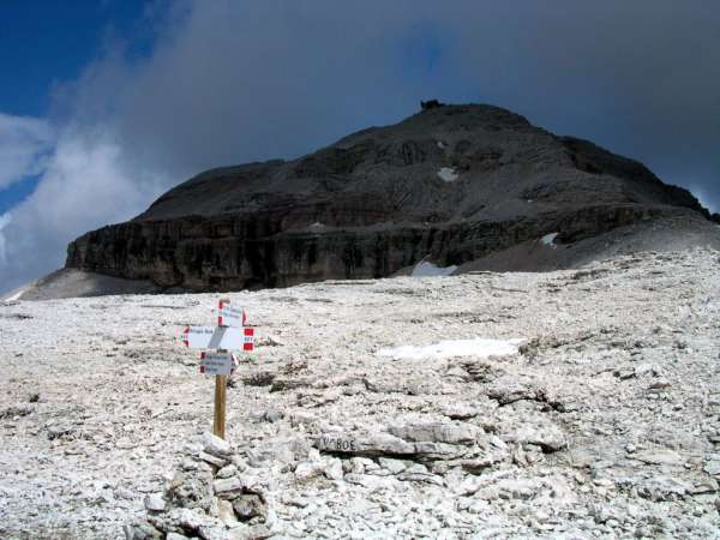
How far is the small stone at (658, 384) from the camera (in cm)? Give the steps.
Opposite edges: (647, 387), (669, 382)
Actual size ≈ 25.5 cm
Size in the image = √((669 − 647)² + (387 − 382)²) = 23 px
Focal length ≈ 690 px
Distance from the camera = focal length × actual size / size in the image = 690 × 25.5 / 23 = 765.0 cm
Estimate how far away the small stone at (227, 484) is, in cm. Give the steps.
Opposite edges: (213, 486), (242, 484)
Actual size ≈ 23.4 cm
Size in the image = √((242 − 213)² + (486 − 484)²) = 29 px
Distance from the camera = focal length × actual size / size in the image = 690 × 23.4 / 29 = 556.8 cm
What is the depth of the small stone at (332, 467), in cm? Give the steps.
Opposite edges: (333, 458), (333, 480)
Actual size ≈ 20.5 cm
Size in the image = 480 − 458 = 22 px
Distance from the camera = focal length × actual size / size in the image = 690 × 20.5 / 22 = 643.0 cm
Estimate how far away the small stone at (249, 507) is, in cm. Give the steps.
Opposite edges: (232, 506), (265, 506)
Actual size ≈ 26.3 cm
Size in the image = 265 − 232 = 33 px
Distance from the camera = focal length × actual size / size in the image = 690 × 26.3 / 33 = 549.9 cm
